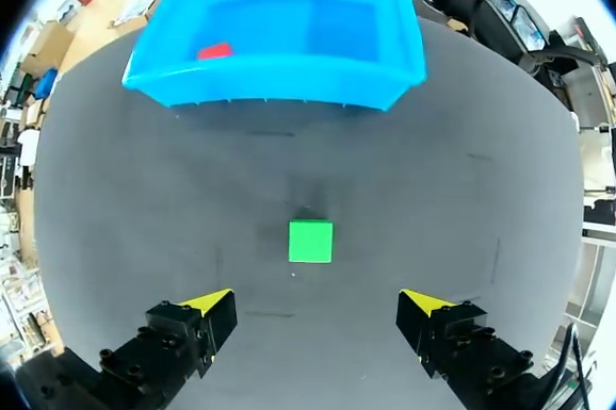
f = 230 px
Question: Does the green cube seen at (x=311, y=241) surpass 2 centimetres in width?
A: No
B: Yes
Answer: B

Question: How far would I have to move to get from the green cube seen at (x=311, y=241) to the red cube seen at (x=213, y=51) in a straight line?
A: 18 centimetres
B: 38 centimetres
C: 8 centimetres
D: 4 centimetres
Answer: A

